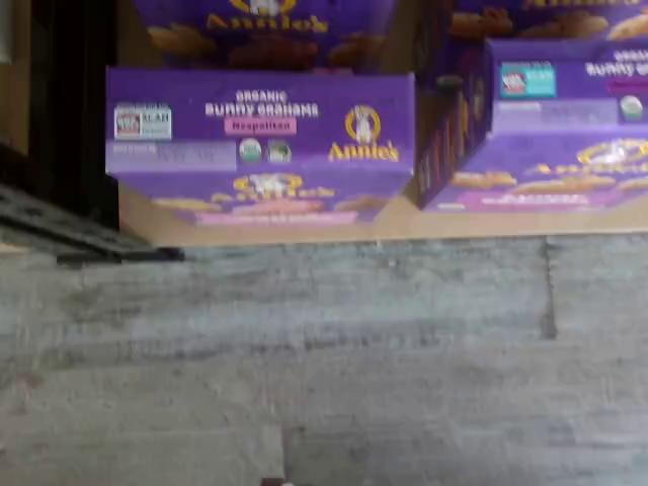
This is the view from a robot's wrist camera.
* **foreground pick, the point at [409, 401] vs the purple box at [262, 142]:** the purple box at [262, 142]
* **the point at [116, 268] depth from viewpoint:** 0.54m
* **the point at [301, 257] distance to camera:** 0.54m
